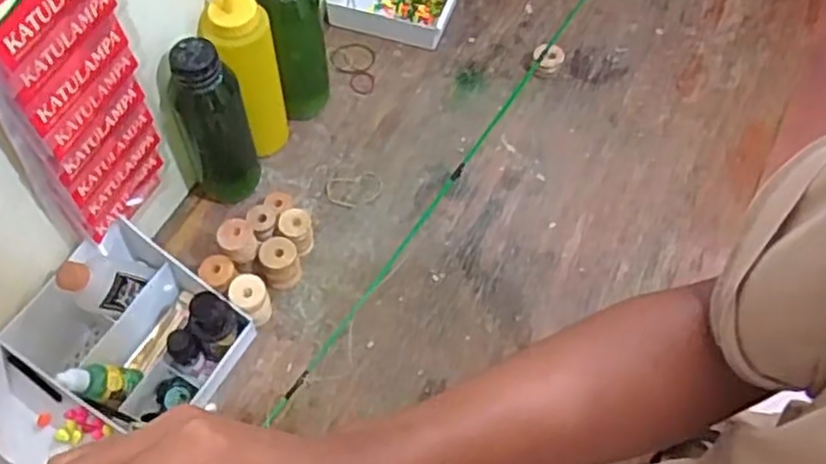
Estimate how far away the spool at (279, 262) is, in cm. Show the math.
Opposite edges: (279, 235), (279, 290)
Physical span ≈ 5.1 cm
Span in pixels = 290 − 235 = 55 px
Focal length ≈ 760 px
Distance from the camera = focal length × physical span / span in pixels = 760 × 5.1 / 55 = 70.5 cm
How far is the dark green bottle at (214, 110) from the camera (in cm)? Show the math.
Opposite edges: (187, 37), (237, 203)
Physical span ≈ 16.2 cm
Span in pixels = √((237 − 187)² + (203 − 37)²) = 173 px
Distance from the camera = focal length × physical span / span in pixels = 760 × 16.2 / 173 = 71.2 cm
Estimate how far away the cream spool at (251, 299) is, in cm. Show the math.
Opposite edges: (230, 281), (271, 316)
Physical span ≈ 4.9 cm
Span in pixels = √((271 − 230)² + (316 − 281)²) = 54 px
Distance from the camera = focal length × physical span / span in pixels = 760 × 4.9 / 54 = 69.0 cm
